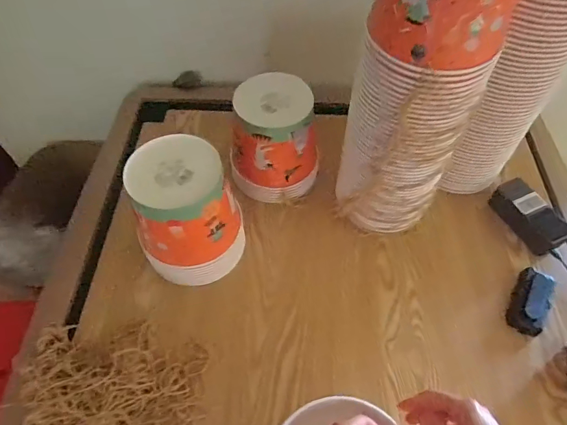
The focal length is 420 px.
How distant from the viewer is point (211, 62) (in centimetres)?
96.0

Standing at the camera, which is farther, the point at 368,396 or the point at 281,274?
the point at 281,274

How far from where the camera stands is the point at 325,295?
0.658 metres

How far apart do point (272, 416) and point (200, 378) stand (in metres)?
0.113

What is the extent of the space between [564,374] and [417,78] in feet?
1.560

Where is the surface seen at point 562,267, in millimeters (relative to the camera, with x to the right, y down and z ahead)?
(450, 89, 671)

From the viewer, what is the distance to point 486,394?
23.22 inches

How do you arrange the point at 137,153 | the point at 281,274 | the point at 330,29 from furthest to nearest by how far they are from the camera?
the point at 330,29
the point at 281,274
the point at 137,153

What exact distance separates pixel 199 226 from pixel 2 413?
0.356 m

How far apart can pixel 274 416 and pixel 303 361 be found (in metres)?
0.083

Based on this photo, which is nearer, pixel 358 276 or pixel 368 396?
pixel 368 396

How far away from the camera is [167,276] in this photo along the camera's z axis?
0.672 meters

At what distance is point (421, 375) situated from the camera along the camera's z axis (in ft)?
1.960

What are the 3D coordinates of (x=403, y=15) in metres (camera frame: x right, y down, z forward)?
(0.125, -0.205, 0.432)

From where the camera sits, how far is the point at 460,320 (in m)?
0.641

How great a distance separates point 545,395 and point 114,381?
1.955 ft

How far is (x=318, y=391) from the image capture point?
58.6 cm

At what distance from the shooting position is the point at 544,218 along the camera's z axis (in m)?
0.679

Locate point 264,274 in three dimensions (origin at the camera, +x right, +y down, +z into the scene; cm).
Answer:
(-3.1, 10.1, 67.6)

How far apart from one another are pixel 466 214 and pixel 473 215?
1.2cm

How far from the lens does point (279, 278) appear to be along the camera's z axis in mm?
672

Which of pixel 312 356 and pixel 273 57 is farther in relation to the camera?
pixel 273 57

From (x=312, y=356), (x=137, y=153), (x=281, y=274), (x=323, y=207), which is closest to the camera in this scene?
(x=137, y=153)
